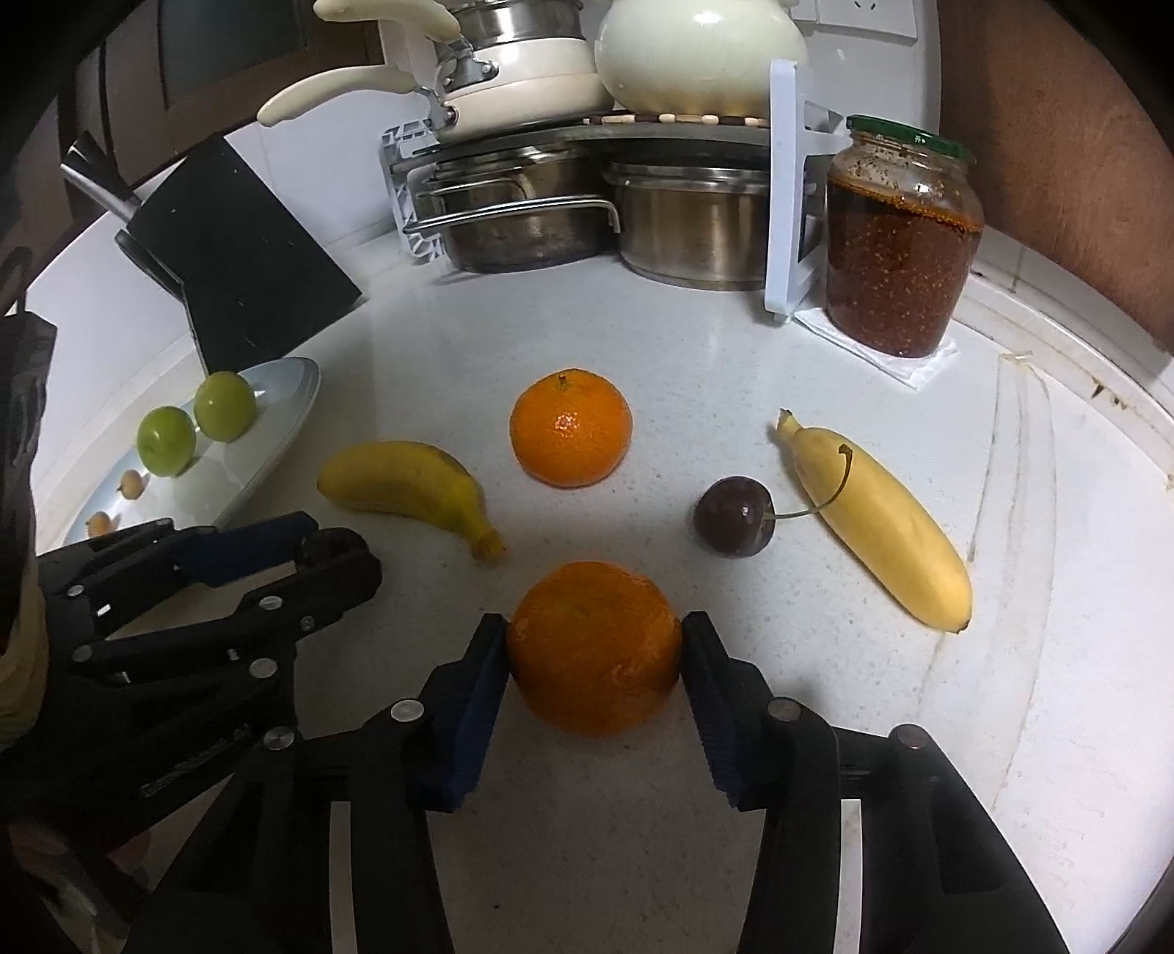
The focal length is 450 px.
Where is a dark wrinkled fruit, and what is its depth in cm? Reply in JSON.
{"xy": [731, 511], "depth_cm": 13.8}
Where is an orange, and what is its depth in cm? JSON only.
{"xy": [593, 641], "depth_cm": 9.9}
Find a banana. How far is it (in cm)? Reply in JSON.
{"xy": [878, 518], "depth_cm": 12.6}
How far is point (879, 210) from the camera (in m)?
0.169
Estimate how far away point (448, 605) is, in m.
0.150
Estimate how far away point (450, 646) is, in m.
0.139
